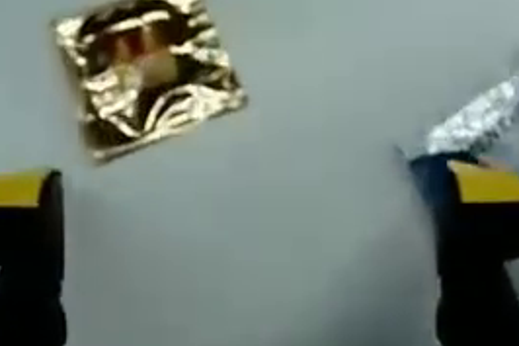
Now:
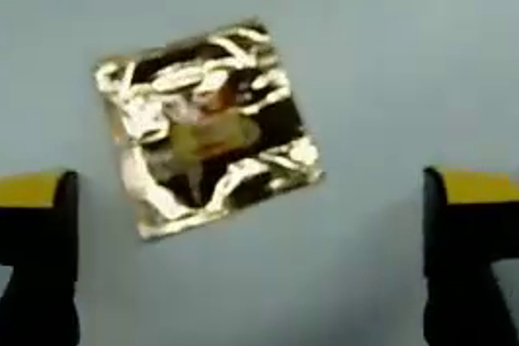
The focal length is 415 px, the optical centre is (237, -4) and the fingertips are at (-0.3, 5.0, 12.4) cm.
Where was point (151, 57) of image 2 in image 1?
[98, 12]
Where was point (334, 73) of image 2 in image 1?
[258, 28]
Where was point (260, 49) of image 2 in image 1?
[190, 0]
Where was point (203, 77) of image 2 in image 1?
[141, 25]
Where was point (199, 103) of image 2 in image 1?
[137, 46]
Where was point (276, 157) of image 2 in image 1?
[202, 86]
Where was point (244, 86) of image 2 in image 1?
[176, 30]
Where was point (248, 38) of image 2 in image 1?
out of view
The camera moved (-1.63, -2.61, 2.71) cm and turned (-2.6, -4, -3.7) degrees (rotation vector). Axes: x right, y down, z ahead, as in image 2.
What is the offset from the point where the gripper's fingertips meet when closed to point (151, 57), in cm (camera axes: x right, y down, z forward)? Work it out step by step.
Same point in image 1: (98, 12)
Lens distortion: small
Corrected for the turn = (98, 12) rotated by (2.6, 4, 3.7) degrees = (129, -15)
Shift in y = -15 − 57 = -72 px
Pixels from centre = -15 − (-4) = -11 px
Depth = (focal length × move down − pixels from centre × move ahead) / shift = (415 × (-2.61) − (-11) × 2.71) / (-72) = (-1083.15 − (-29.81)) / (-72) = -1053.34 / (-72) = 14.6 cm
Right of the camera = (x − centre x) × depth / focal length = (151 − 237) × 14.6 / 415 = -3.0 cm
Down from the camera = (y − centre y) × depth / focal length = (57 − (-4)) × 14.6 / 415 = 2.1 cm
Offset = (right, down, depth) − fingertips = (-3.0, 2.1, 14.6) − (-0.3, 5.0, 12.4) = (-2.7, -2.9, 2.2) cm
If I closed now, would that point be between the fingertips? no
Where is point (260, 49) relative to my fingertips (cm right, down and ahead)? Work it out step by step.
Same point in image 1: (190, 0)
Lens distortion: small
Corrected for the turn = (190, 0) rotated by (2.6, 4, 3.7) degrees = (220, -21)
Shift in y = -21 − 49 = -70 px
Pixels from centre = -21 − (-4) = -17 px
Depth = (focal length × move down − pixels from centre × move ahead) / shift = (415 × (-2.61) − (-17) × 2.71) / (-70) = (-1083.15 − (-46.07)) / (-70) = -1037.08 / (-70) = 14.8 cm
Right of the camera = (x − centre x) × depth / focal length = (260 − 237) × 14.8 / 415 = 0.8 cm
Down from the camera = (y − centre y) × depth / focal length = (49 − (-4)) × 14.8 / 415 = 1.9 cm
Offset = (right, down, depth) − fingertips = (0.8, 1.9, 14.8) − (-0.3, 5.0, 12.4) = (1.1, -3.1, 2.4) cm
If I closed now, would that point be between the fingertips? no
